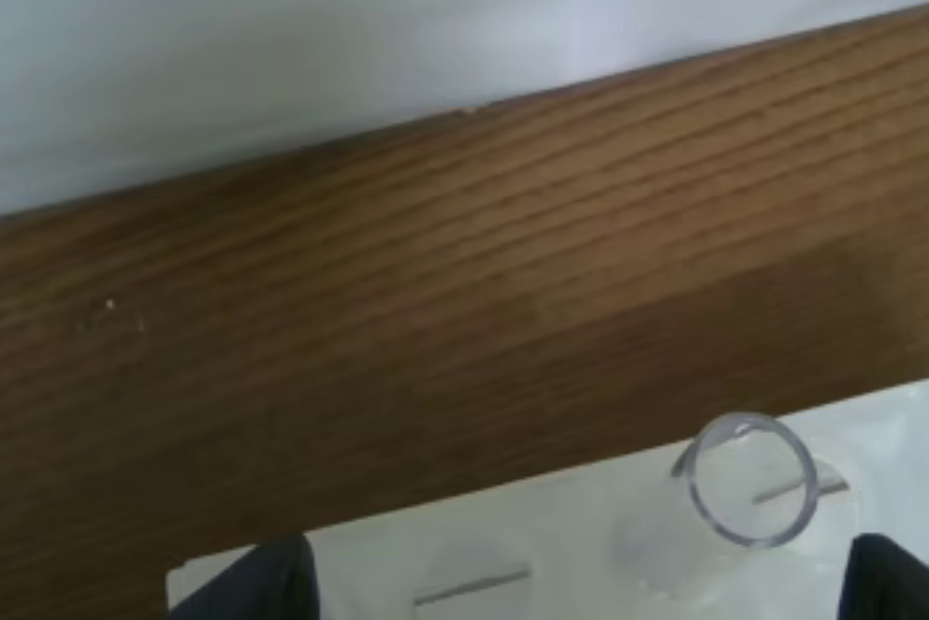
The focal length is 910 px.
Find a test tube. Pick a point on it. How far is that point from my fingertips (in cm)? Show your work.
Where the fingertips would meet: at (575, 591), depth ≈ 9.6 cm
Test tube: at (733, 503), depth ≈ 14.4 cm
Forward = object depth − fingertip depth = 14.4 − 9.6 = 4.8 cm
Right of the fingertips ≈ 2.5 cm
Down from the fingertips ≈ 0.4 cm
Total distance = √(forward² + right² + down²) = √(4.8² + 2.5² + 0.4²) = 5.4 cm
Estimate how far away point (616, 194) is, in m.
0.279
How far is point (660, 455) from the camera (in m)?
0.152
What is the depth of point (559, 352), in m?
0.254
